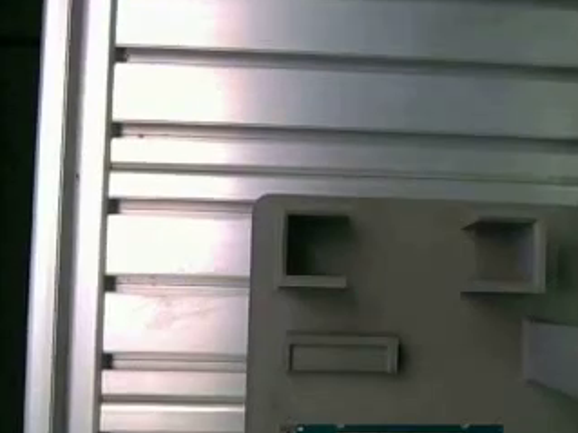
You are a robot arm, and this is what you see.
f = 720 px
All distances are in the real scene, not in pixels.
Q1. need distance the point at x=395, y=73 to the point at x=461, y=80
Roughly is fine.
A1. 4 cm

Q2. Find the real distance, not the image one, between the point at x=439, y=42 and the point at x=339, y=33. Roughly is fine.
A2. 5 cm

Q3. Along the viewing direction, how far away is the point at x=395, y=73? Roughly is fine.
A3. 39 cm

Q4. Tell me how far into the scene the point at x=325, y=366 sits, measured from the camera. Roughly is fine.
A4. 35 cm

Q5. How far away does the point at x=394, y=80 sit from the point where this was shot? Roughly is fine.
A5. 38 cm

Q6. If you measured straight from the point at x=325, y=366 to the point at x=205, y=428 with a ruler, what would you get? Roughly is fine.
A6. 7 cm

Q7. distance camera the point at x=439, y=42
Roughly is fine.
A7. 39 cm

Q8. please estimate depth for the point at x=461, y=80
Roughly is fine.
A8. 38 cm

